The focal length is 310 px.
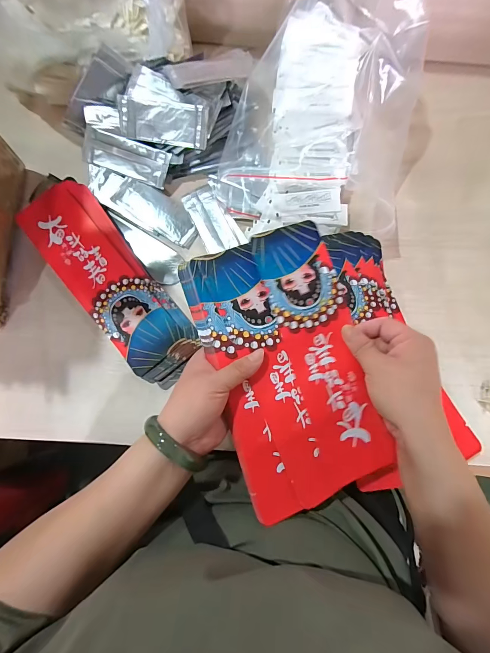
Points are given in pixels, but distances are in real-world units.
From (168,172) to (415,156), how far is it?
36.1cm

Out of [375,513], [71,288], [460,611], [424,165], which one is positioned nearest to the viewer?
[460,611]

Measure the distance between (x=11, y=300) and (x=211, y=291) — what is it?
29.1cm

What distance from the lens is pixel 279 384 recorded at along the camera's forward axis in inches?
12.41

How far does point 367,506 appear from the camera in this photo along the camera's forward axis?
1.191 feet

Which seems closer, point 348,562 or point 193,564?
point 193,564

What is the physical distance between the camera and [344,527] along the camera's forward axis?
1.071 feet

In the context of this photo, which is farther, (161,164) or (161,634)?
(161,164)

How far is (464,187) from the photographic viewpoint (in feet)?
1.477

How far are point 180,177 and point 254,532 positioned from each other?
1.471ft

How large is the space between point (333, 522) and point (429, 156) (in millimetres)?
506

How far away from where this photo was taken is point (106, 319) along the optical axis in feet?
1.299

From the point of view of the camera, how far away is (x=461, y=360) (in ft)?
1.340

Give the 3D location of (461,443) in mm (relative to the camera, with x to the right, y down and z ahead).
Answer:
(263, 143, 376)

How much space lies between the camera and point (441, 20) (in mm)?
468

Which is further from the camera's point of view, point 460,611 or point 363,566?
point 363,566

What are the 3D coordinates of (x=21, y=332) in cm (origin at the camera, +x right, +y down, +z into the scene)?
(-29.6, 0.8, 41.0)

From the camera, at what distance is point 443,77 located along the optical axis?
18.54 inches

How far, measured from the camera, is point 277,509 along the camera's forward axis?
30.0 cm

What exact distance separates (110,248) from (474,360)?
501 mm

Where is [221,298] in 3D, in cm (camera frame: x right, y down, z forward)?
(-2.4, -2.9, 32.4)

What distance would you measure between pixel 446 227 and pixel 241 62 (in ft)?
1.209

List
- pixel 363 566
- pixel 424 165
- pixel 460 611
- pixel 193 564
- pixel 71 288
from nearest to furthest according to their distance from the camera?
pixel 193 564, pixel 460 611, pixel 363 566, pixel 71 288, pixel 424 165
